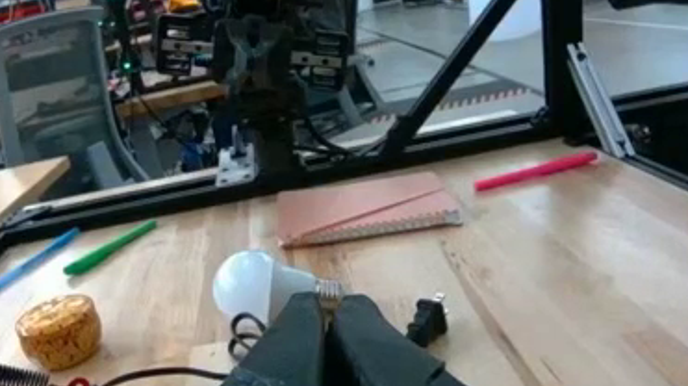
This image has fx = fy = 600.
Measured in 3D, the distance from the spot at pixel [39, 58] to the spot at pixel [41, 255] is 104cm.
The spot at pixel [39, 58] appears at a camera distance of 152cm.
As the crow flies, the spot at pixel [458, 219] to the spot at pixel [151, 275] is 31cm.
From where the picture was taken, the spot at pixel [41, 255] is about 68cm away.
